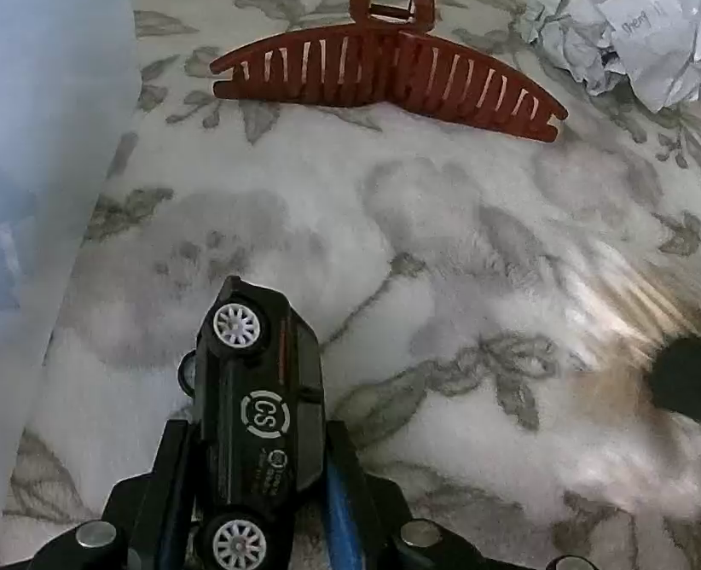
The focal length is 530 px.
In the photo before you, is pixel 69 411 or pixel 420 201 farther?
pixel 420 201

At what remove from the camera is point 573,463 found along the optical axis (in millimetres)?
131

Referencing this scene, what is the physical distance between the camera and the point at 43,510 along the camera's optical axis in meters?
0.103

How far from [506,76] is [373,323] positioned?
101 millimetres

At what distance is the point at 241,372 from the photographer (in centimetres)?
10.3

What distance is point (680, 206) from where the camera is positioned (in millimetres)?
193

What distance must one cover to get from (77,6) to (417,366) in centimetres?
13.2

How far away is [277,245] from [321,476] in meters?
0.072

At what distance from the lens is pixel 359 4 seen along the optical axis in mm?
185

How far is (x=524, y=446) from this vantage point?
13.2cm

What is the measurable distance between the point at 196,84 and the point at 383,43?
73 mm

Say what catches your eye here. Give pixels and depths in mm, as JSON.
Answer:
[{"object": "black toy car", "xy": [257, 442], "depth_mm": 97}]

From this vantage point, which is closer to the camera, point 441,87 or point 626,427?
point 626,427

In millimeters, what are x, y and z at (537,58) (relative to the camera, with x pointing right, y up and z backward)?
(95, 108, -229)

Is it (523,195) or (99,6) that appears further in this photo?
(523,195)

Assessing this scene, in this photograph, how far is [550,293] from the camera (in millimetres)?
158

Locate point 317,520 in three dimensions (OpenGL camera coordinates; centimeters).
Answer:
(-0.6, -5.5, -11.5)

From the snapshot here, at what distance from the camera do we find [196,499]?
9.5 cm
